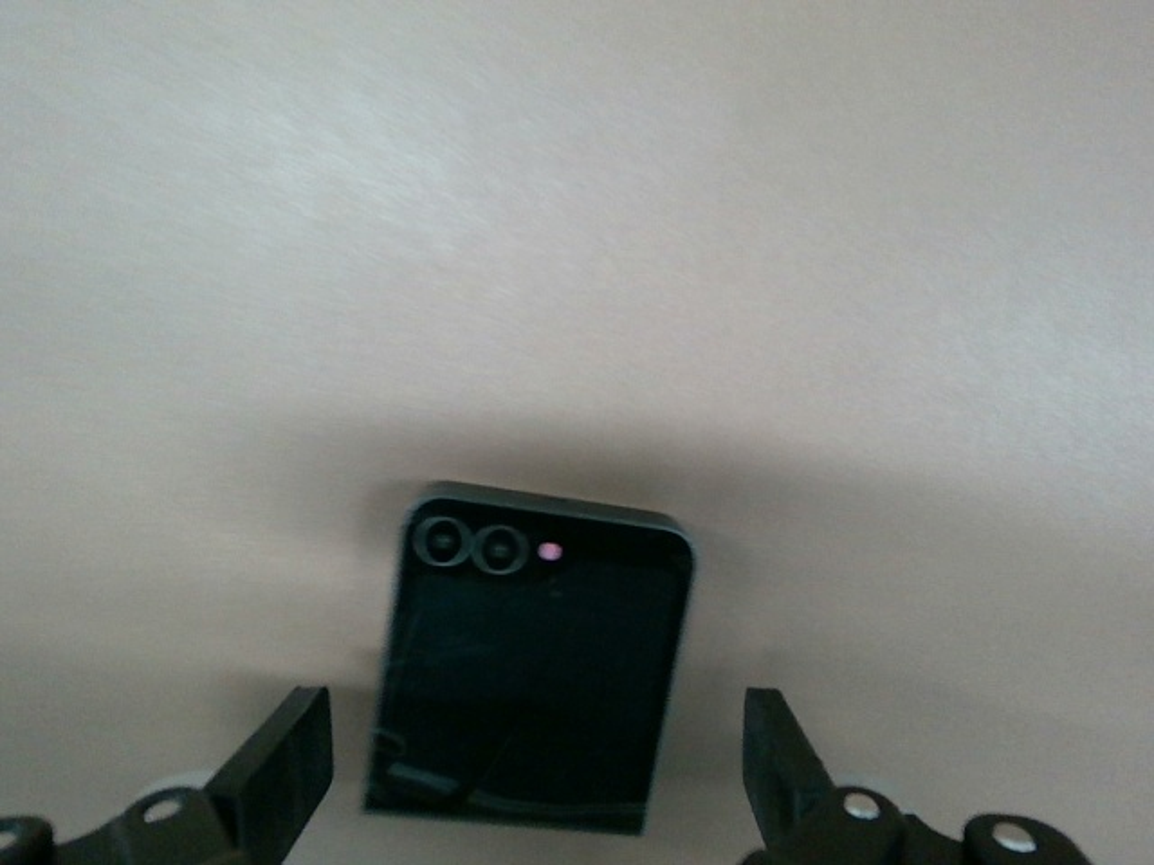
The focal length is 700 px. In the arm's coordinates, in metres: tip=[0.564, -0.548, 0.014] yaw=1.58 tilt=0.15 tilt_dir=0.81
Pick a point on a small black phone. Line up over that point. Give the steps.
Small black phone: pixel (534, 631)
Where the gripper would land: (538, 704)
Error right in the image ≈ -0.001 m
Error up in the image ≈ 0.020 m
Image right, in the arm's axes = (cos(yaw), sin(yaw)) = (cos(1.58), sin(1.58)) = (-0.009, 1.000)
Image up, in the arm's axes = (-sin(yaw), cos(yaw)) = (-1.000, -0.009)
Move = error right · image right + error up · image up = -0.001 · (-0.009, 1.000) + 0.020 · (-1.000, -0.009) = (-0.020, -0.001) m
New position = tip + move = (0.564, -0.548) + (-0.020, -0.001) = (0.544, -0.549) m
Distance to move = √((-0.020)² + (-0.001)²) = 0.02002 m
Already lined up (within 0.02 m)? 0.02002 ≥ 0.02, so no
